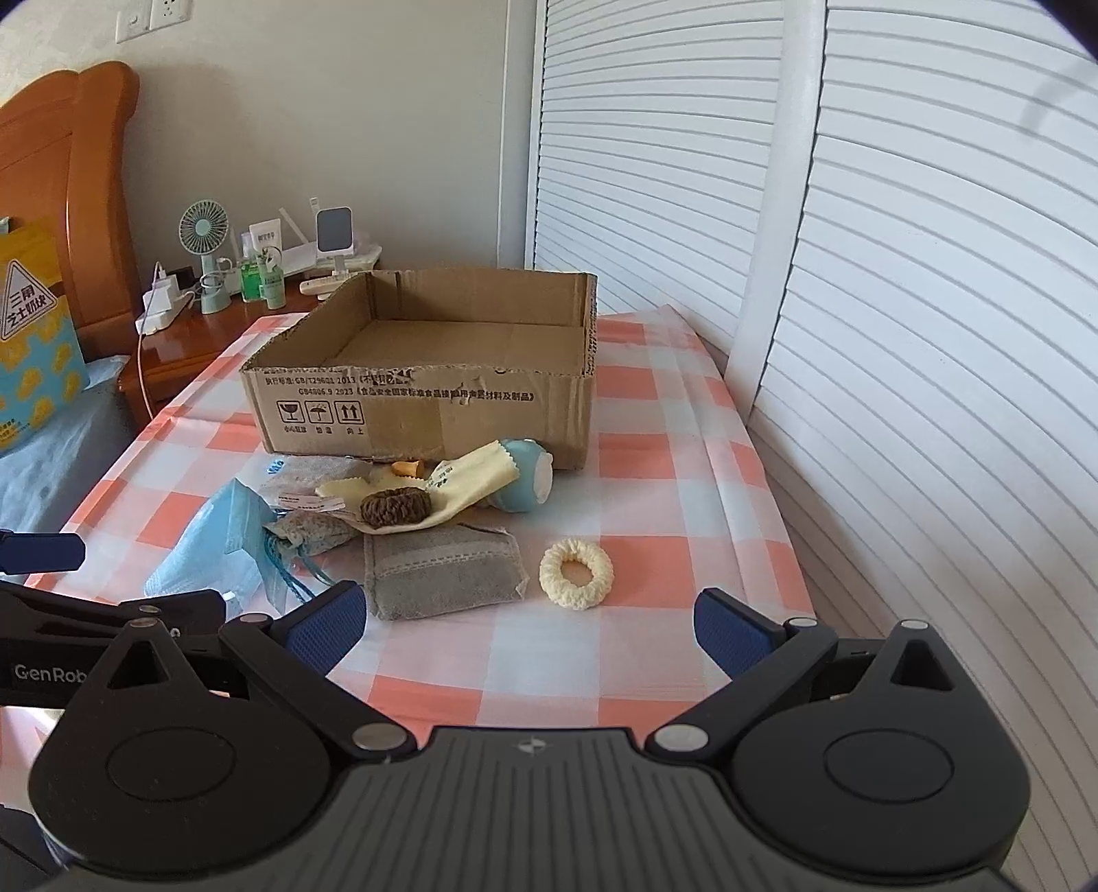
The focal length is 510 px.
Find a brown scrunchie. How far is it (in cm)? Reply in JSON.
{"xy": [402, 506], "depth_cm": 27.8}
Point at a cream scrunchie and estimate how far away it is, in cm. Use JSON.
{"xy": [574, 595], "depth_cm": 27.1}
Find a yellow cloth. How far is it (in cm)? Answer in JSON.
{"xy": [463, 481], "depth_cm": 30.0}
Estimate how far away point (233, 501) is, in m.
0.254
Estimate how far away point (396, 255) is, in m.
1.052
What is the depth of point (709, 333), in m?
0.574
